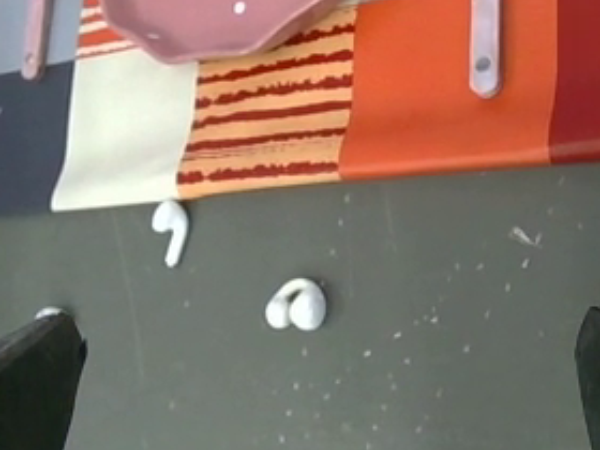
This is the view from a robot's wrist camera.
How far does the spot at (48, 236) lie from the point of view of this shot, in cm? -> about 47.0 centimeters
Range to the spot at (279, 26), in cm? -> about 37.5 centimeters
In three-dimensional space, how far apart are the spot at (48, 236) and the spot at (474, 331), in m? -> about 0.254 meters
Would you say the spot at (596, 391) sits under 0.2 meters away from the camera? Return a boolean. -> true
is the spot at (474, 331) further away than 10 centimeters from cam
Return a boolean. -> true
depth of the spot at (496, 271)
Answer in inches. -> about 12.8 inches
